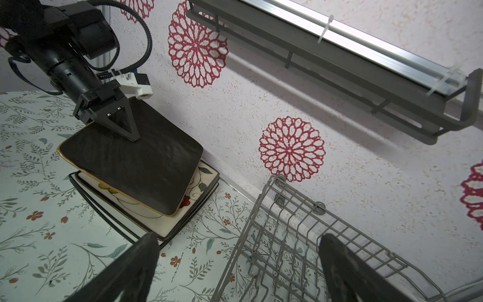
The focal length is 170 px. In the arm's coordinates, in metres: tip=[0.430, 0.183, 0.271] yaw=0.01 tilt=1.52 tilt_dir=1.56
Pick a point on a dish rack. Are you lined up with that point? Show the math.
Dish rack: at (274, 260)
Where the gripper would land, going straight down: below the image
Offset right in the image: about 0.178 m
Offset up in the image: about 0.148 m
Image right, in the arm's axes = (cos(yaw), sin(yaw)) = (cos(0.01), sin(0.01)) = (1.000, 0.010)
Image up, in the arm's axes = (-sin(yaw), cos(yaw)) = (-0.010, 1.000)
Move = offset right * image right + offset up * image up = 0.178 * (1.000, 0.010) + 0.148 * (-0.010, 1.000) = (0.177, 0.150) m
New position = tip + move = (0.430, 0.183) + (0.177, 0.150) = (0.607, 0.333) m
Distance to move = sqrt(0.177^2 + 0.150^2) = 0.232 m
Lined up (within 0.02 m)? 0.232 >= 0.02, so no
